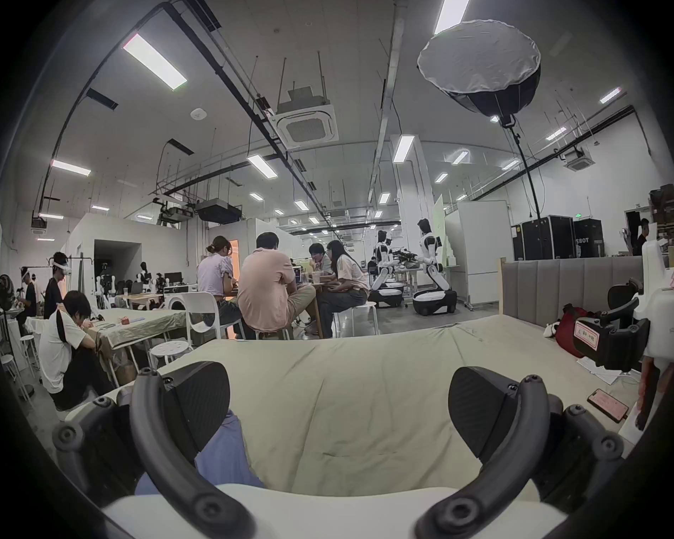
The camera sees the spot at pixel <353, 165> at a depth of 677.2 cm.
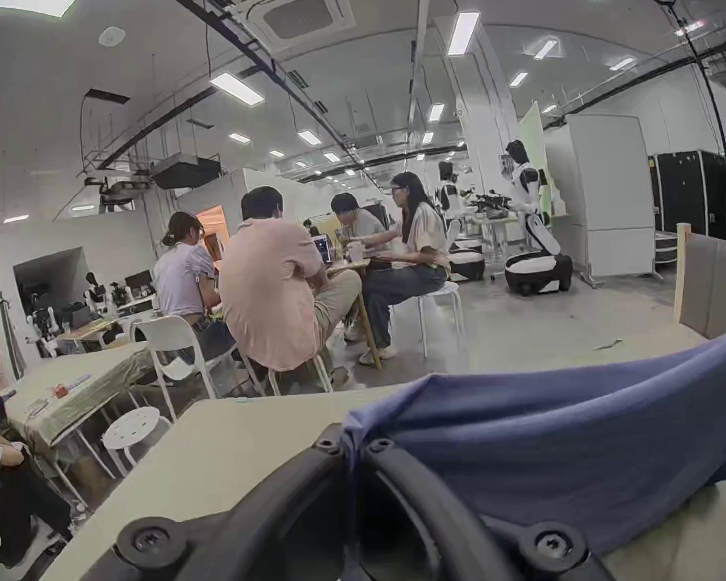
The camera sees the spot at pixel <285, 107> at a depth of 568.3 cm.
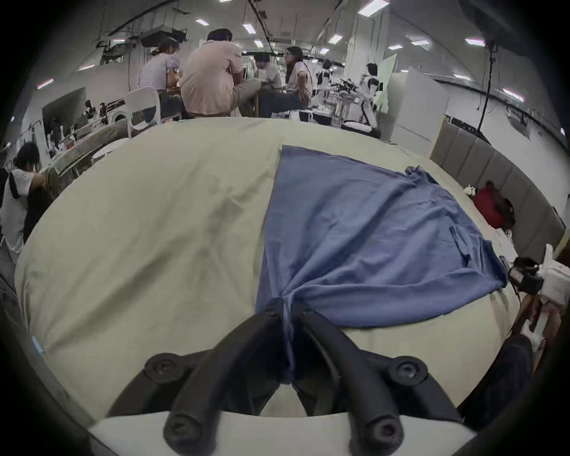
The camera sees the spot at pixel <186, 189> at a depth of 25.6 cm.
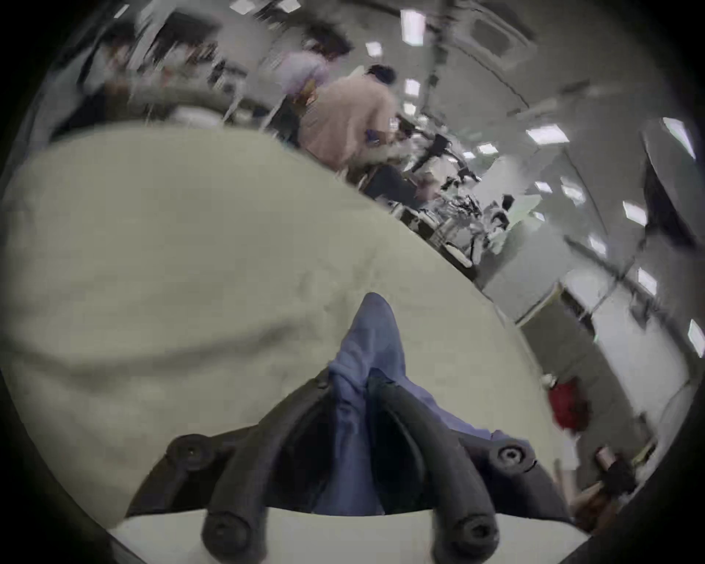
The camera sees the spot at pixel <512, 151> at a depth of 378.7 cm.
